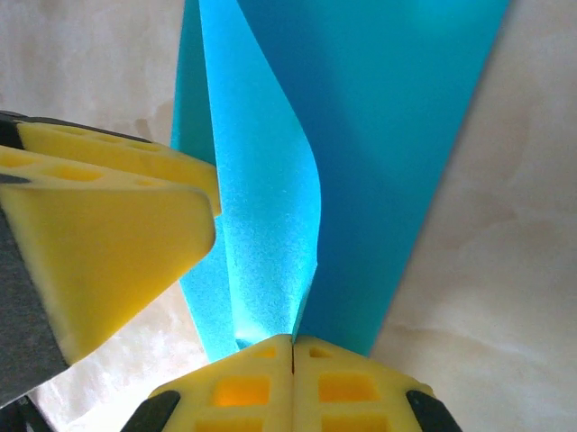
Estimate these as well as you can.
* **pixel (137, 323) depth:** 0.18 m
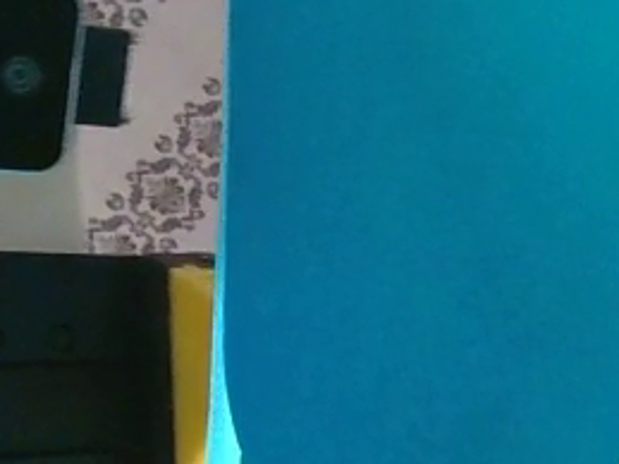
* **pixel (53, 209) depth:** 0.21 m
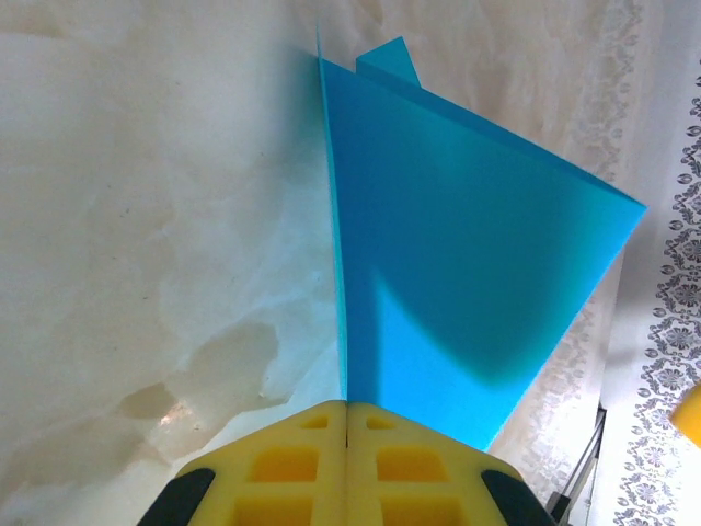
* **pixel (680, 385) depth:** 0.57 m
